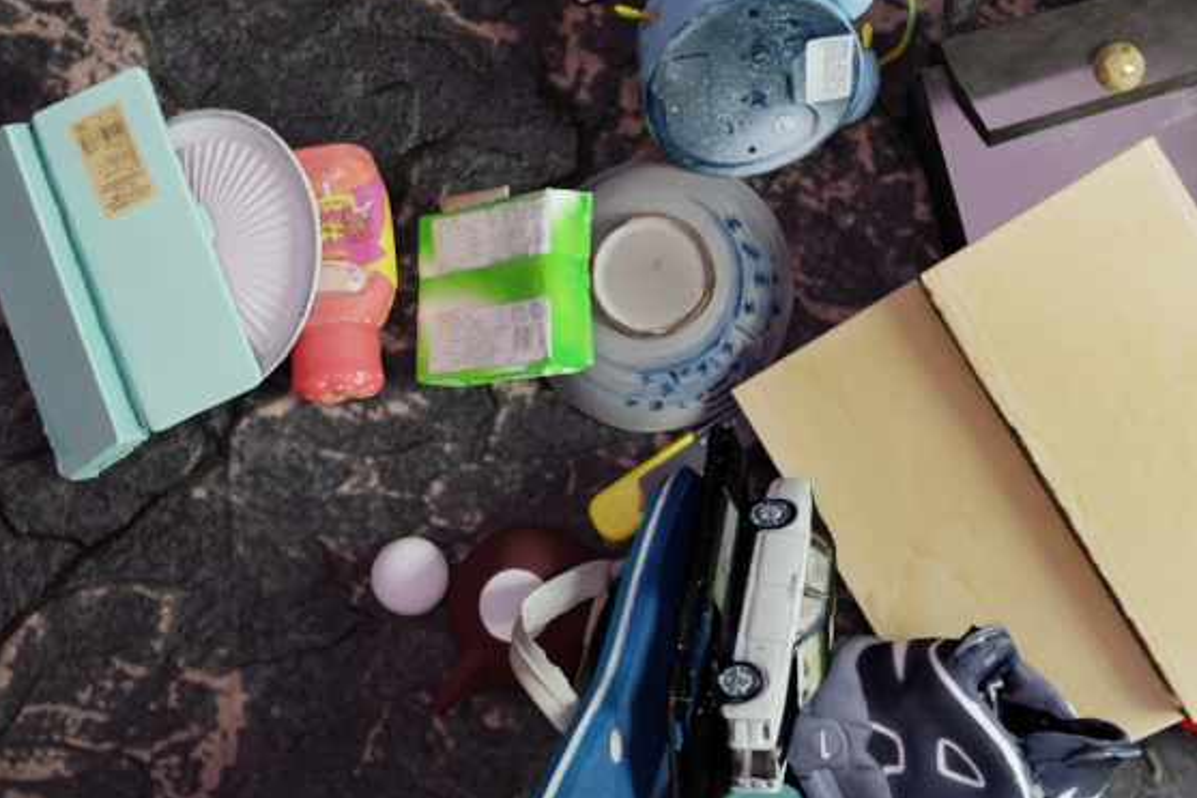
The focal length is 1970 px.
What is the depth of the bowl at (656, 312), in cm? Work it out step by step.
Opposite edges: (661, 160), (661, 433)
Actual size ~ 14.4 cm
Size in pixels = 433 - 160 = 273 px
Distance from the camera = focal length * actual size / size in pixels = 1970 * 14.4 / 273 = 103.9 cm
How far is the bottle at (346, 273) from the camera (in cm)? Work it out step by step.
Opposite edges: (347, 143), (342, 402)
Actual size ~ 13.8 cm
Size in pixels = sqrt((347 - 342)**2 + (402 - 143)**2) = 259 px
Distance from the camera = focal length * actual size / size in pixels = 1970 * 13.8 / 259 = 105.0 cm
